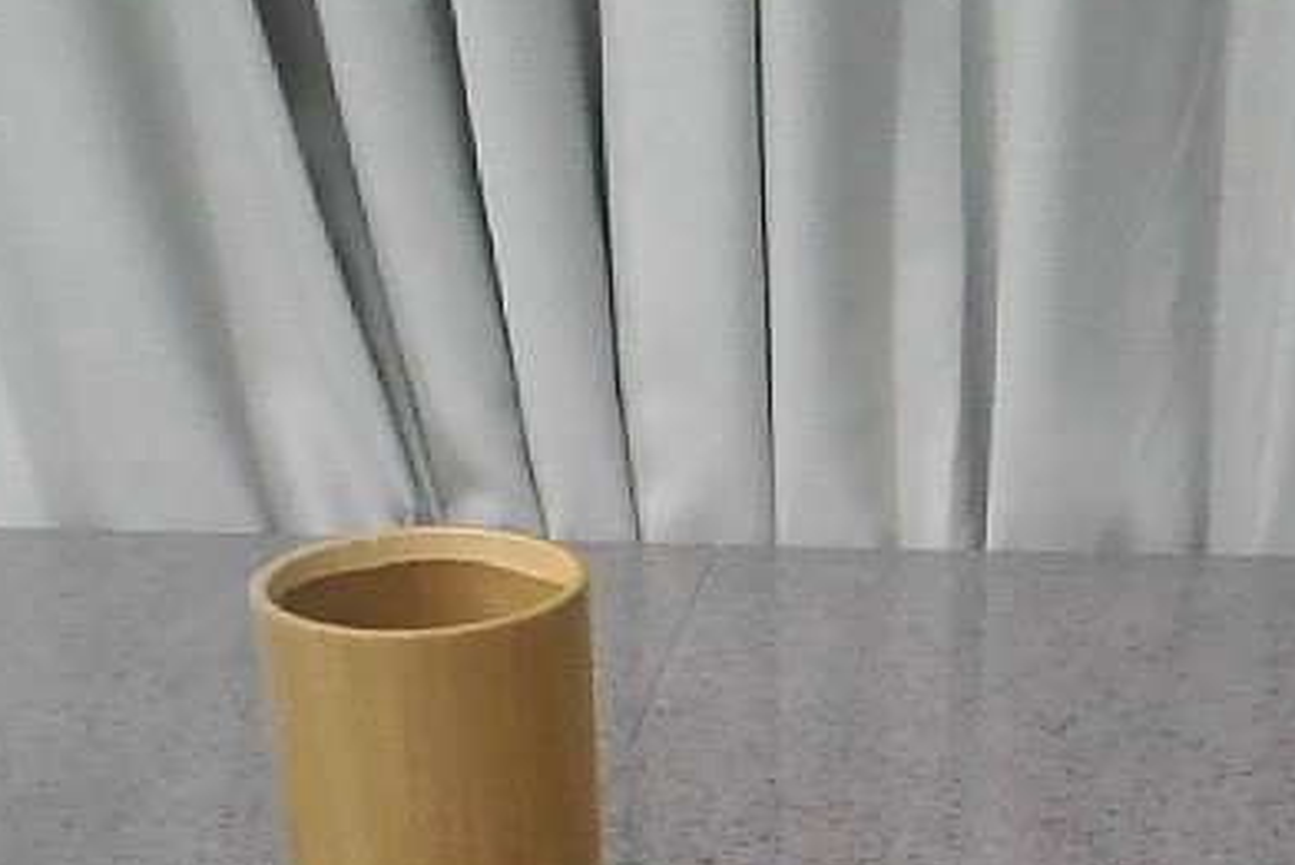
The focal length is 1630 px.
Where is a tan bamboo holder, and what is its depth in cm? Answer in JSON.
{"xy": [425, 651], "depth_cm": 37.9}
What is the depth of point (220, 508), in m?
0.861
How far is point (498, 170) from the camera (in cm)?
78.1
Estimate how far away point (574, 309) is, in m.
0.807
